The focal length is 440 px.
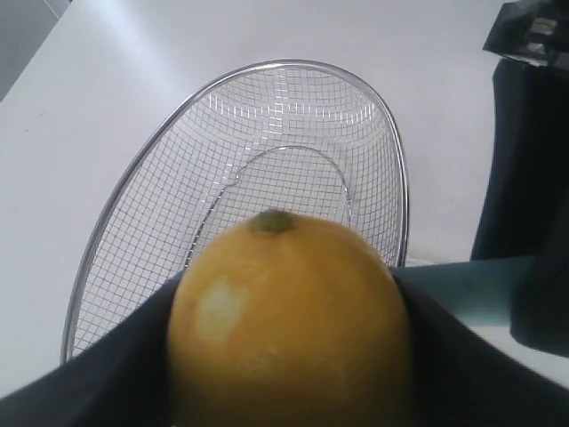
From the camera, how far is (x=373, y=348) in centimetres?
8.4

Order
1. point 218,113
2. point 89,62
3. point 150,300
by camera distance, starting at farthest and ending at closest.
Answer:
point 89,62
point 218,113
point 150,300

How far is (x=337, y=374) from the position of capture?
0.080 metres

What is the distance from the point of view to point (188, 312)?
8.6 centimetres

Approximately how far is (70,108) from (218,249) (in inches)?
18.25

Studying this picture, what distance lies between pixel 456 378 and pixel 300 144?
30.7 centimetres

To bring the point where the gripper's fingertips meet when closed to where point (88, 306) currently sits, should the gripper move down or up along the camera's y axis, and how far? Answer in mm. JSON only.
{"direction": "down", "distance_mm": 47}

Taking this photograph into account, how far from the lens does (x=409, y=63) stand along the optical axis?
395 mm

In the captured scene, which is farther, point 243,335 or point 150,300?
point 150,300

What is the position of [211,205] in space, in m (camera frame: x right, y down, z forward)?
(-0.061, 0.010, 0.368)

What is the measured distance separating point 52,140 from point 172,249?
223mm

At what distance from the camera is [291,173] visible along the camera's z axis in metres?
0.365

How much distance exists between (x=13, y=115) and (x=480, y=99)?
494 millimetres

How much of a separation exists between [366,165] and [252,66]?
12.1 cm

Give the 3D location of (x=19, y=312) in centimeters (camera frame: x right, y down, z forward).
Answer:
(-23.2, 10.5, 38.9)

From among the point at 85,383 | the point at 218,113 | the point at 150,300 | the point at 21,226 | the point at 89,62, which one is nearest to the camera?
the point at 85,383

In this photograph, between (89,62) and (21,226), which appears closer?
(21,226)

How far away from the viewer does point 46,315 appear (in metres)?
0.379

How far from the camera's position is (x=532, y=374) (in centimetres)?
7.4

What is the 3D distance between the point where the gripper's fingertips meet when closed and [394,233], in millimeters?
163

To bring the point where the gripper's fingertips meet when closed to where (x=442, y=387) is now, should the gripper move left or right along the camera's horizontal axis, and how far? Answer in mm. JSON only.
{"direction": "right", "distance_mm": 27}

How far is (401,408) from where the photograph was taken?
3.45 inches

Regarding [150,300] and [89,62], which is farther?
[89,62]

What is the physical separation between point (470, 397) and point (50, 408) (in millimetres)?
63

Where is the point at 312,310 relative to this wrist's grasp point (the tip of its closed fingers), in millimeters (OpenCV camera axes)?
(4, -10, -38)

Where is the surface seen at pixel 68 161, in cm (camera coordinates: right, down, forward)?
(-21.9, -3.3, 45.0)

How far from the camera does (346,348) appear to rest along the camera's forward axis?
0.081m
